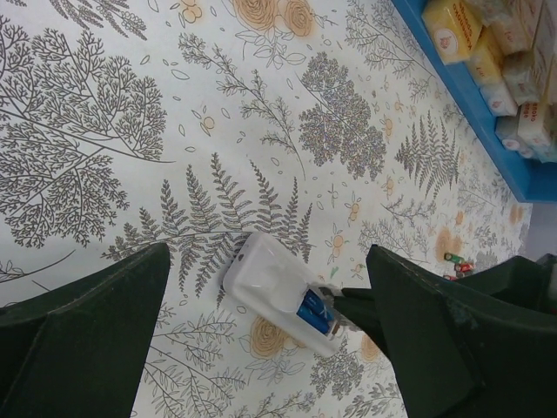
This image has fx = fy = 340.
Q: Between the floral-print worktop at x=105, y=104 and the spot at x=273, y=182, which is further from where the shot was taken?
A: the spot at x=273, y=182
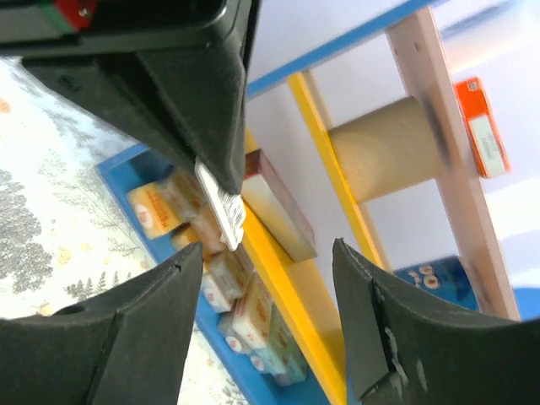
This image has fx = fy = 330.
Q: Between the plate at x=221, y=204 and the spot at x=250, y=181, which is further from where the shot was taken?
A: the spot at x=250, y=181
